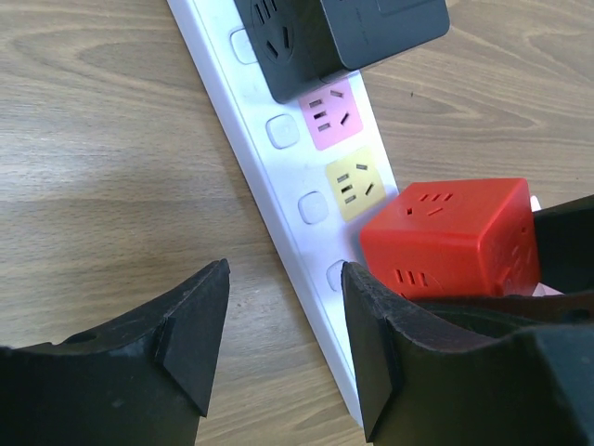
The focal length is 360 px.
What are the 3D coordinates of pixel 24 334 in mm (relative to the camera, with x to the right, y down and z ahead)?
(-122, 47, 159)

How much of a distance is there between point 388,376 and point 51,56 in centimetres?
18.3

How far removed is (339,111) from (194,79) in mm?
77

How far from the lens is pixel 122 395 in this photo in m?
0.063

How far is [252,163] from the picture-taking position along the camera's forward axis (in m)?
0.177

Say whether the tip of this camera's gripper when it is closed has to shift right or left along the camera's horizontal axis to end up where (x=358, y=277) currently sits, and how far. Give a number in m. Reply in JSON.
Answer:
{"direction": "right", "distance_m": 0.026}

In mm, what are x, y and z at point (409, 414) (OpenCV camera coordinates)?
(21, 36, 69)

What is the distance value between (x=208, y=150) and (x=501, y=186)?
14.4 cm

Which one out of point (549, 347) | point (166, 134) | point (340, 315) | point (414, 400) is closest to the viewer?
point (549, 347)

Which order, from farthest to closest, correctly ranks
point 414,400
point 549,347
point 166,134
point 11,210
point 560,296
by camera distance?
point 166,134, point 11,210, point 560,296, point 414,400, point 549,347

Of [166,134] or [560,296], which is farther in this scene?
[166,134]

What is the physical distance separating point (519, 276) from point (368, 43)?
0.116 meters

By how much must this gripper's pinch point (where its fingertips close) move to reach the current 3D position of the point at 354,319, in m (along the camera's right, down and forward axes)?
(0.025, 0.015, -0.023)

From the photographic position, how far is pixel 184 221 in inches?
7.41

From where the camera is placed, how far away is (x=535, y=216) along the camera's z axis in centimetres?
17.5

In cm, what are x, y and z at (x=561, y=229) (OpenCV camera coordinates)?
(12.2, 0.0, 16.7)

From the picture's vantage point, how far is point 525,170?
1.083ft

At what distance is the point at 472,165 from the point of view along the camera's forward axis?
0.965 feet

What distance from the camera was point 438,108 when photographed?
27.1 centimetres

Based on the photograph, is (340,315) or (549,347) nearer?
(549,347)

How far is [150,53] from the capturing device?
0.175 metres

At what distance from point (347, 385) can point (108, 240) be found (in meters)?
0.159

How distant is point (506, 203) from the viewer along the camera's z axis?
150mm

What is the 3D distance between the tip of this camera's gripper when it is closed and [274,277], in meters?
0.068

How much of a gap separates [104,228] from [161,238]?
0.027 m

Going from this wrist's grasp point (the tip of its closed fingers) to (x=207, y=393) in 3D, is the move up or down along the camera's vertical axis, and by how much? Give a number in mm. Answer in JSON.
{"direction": "down", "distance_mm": 39}

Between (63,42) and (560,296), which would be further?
(63,42)
